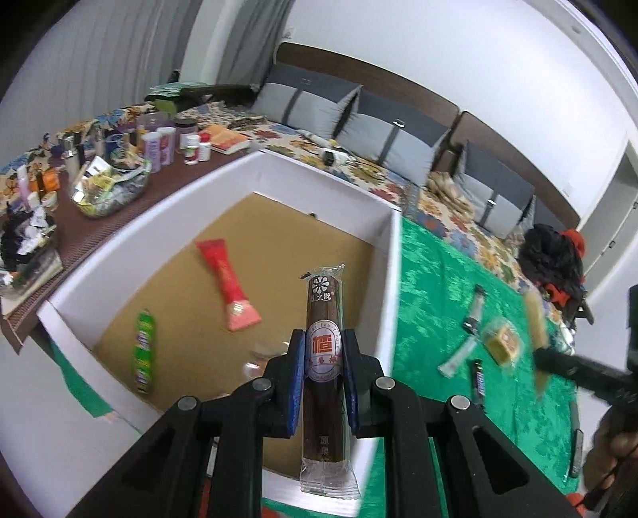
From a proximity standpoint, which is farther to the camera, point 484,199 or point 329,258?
point 484,199

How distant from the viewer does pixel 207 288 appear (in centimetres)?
30.1

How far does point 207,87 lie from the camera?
0.987m

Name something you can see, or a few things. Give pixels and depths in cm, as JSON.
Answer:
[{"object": "brown hawthorn roll snack", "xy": [324, 319], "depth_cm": 11.8}, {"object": "square pastry", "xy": [503, 343], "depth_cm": 37.9}, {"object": "brown shelf", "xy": [120, 223], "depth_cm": 39.9}, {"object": "white box", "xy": [393, 255], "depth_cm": 32.6}, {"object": "green packet", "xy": [144, 347], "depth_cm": 20.2}, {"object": "red packet", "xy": [227, 287], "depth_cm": 28.9}]

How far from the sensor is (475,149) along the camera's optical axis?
3.559 feet

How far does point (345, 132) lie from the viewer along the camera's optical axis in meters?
1.186

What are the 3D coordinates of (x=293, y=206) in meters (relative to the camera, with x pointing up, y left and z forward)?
(0.140, 0.057, 0.494)

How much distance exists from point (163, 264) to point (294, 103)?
50.26 inches

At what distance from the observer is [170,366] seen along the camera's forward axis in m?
0.217

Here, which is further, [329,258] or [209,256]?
[329,258]

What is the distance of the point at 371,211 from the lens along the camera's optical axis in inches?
17.96

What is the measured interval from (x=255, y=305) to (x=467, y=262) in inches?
24.14

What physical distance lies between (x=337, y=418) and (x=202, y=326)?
0.229 meters

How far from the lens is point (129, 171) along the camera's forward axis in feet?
1.371

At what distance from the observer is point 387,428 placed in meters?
0.065

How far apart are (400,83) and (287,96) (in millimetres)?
678

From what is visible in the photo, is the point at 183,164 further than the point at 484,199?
No

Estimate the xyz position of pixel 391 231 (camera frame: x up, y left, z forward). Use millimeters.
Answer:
(70, -113, 383)
